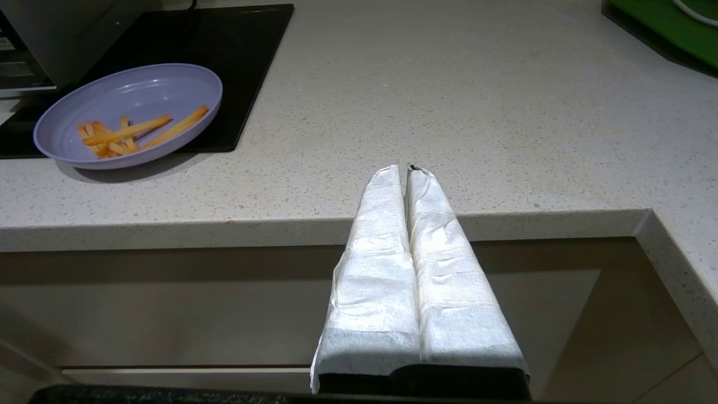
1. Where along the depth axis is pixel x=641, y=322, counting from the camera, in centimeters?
41.3 cm
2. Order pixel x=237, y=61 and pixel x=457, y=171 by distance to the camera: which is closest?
pixel x=457, y=171
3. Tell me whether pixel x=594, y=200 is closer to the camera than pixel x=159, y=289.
yes
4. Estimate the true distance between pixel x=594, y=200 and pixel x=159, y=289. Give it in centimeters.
46.5 cm
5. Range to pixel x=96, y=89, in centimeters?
46.8 cm
